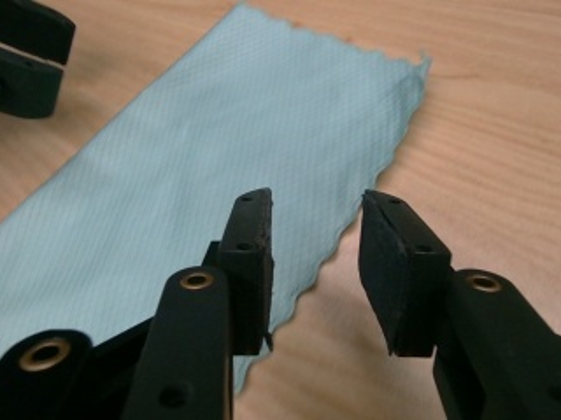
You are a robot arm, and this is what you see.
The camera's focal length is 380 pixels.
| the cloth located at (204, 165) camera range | 6.6 in |
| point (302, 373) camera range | 4.6 in |
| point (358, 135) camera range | 6.4 in |
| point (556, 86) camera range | 6.3 in |
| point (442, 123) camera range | 6.3 in |
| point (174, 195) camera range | 6.4 in |
